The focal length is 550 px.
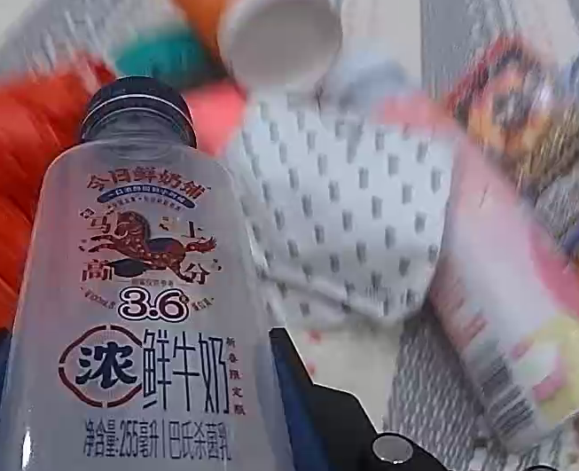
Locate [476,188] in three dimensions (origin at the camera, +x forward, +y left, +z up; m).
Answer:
(0.181, -0.065, 0.015)

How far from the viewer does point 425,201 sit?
17.2 cm

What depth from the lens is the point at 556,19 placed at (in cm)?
34.3

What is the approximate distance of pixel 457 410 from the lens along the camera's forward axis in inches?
7.25

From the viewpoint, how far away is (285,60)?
0.730 feet

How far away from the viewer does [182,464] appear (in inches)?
3.08

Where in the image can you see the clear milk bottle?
[144,344]

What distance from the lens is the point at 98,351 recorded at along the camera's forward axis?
8.8 centimetres

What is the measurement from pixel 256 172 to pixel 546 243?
0.10m

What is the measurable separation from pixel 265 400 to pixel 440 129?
13.6cm

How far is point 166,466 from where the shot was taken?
0.254 feet

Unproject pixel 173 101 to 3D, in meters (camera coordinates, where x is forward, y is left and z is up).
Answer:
(0.163, 0.035, 0.041)

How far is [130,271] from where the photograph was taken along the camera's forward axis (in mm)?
102

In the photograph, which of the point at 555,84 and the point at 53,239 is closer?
the point at 53,239

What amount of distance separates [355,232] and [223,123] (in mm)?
79

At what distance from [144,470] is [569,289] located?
5.44 inches

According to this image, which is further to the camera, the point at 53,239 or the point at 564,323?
the point at 564,323

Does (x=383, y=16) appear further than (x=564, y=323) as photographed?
Yes
